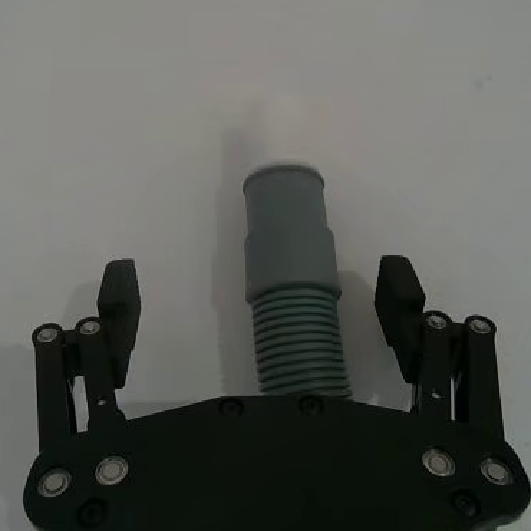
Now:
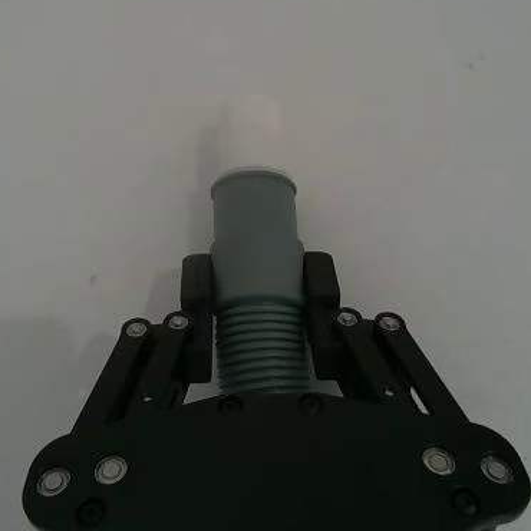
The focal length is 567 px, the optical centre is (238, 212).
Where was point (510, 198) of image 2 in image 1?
[510, 213]
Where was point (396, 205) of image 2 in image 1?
[408, 215]
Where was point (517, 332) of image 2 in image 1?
[516, 330]
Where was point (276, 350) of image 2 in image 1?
[310, 330]
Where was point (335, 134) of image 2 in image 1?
[353, 150]
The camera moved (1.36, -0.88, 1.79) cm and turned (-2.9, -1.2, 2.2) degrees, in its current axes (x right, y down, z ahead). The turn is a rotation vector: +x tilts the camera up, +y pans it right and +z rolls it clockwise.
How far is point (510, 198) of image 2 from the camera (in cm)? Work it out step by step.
Same point in image 1: (510, 213)
Lens distortion: small
With the camera's turn undone = (510, 213) rotated by (2.9, 1.2, -2.2) degrees = (525, 173)
Shift in y = 173 - 198 = -25 px
Pixels from centre = 173 - 212 = -39 px
Depth = (focal length * move down - pixels from centre * move ahead) / shift = (567 * (-0.88) - (-39) * 1.79) / (-25) = (-498.96 - (-69.81)) / (-25) = -429.15 / (-25) = 17.2 cm
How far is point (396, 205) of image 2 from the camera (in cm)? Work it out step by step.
Same point in image 1: (408, 215)
Lens distortion: small
With the camera's turn undone = (408, 215) rotated by (2.9, 1.2, -2.2) degrees = (421, 179)
Shift in y = 179 - 205 = -26 px
Pixels from centre = 179 - 212 = -33 px
Depth = (focal length * move down - pixels from centre * move ahead) / shift = (567 * (-0.88) - (-33) * 1.79) / (-26) = (-498.96 - (-59.07)) / (-26) = -439.89 / (-26) = 16.9 cm
